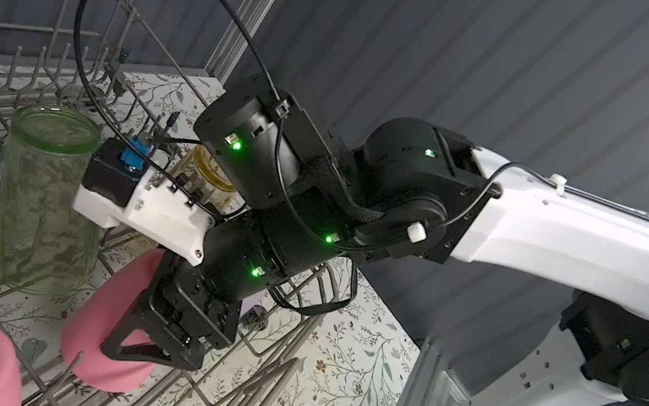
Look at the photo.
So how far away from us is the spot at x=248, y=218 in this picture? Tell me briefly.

About 26.5 cm from the camera.

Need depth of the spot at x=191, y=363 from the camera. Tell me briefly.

Close to 27.1 cm.

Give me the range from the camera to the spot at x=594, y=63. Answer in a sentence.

It's 60.4 cm away.

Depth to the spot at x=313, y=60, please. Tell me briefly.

Close to 80.3 cm.

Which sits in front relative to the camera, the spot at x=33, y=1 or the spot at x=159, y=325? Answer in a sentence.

The spot at x=159, y=325 is the nearer one.

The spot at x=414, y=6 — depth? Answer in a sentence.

I'd estimate 69.8 cm.

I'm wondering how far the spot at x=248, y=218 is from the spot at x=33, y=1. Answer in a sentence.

It comes to 50.1 cm.

